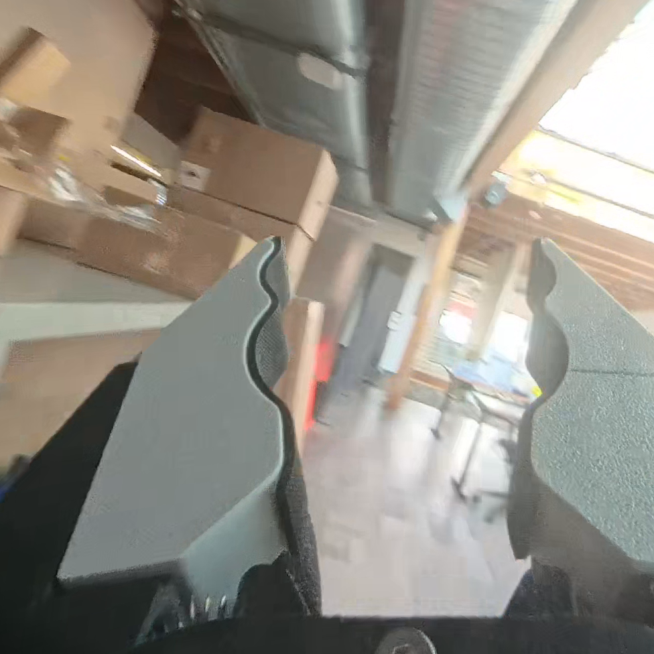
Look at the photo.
[INFO] the spot at pixel 68,309 vs the spot at pixel 477,649 depth delta: 1046 millimeters
[INFO] the spot at pixel 576,44 camera range: 2570 millimeters
[INFO] farther from camera (the spot at pixel 248,424 vs the spot at pixel 346,76): the spot at pixel 346,76
